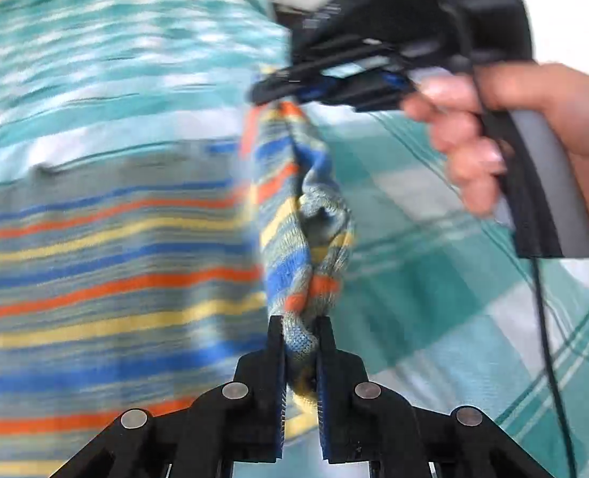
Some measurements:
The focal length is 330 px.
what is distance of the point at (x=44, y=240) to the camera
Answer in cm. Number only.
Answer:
19.9
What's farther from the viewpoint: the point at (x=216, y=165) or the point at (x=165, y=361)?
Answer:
point at (x=216, y=165)
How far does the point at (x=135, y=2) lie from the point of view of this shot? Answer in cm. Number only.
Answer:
80.0
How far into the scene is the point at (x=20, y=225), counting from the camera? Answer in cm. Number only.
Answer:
20.1
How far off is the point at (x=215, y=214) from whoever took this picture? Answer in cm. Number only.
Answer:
25.4
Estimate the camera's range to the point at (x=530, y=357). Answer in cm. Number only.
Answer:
22.0
